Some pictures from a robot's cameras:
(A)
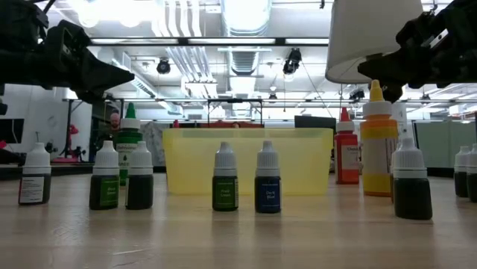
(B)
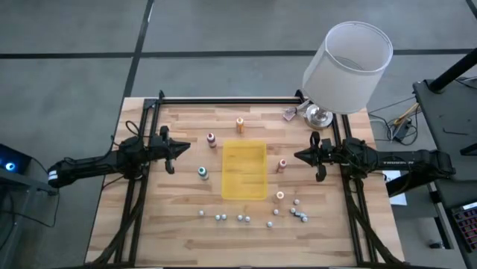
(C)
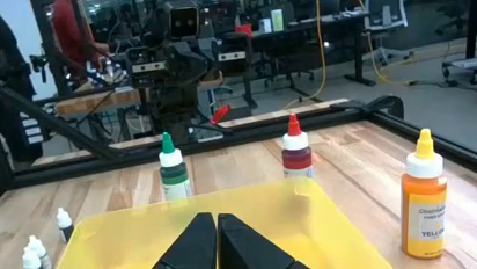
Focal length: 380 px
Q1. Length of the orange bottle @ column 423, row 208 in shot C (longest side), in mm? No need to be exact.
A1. 120

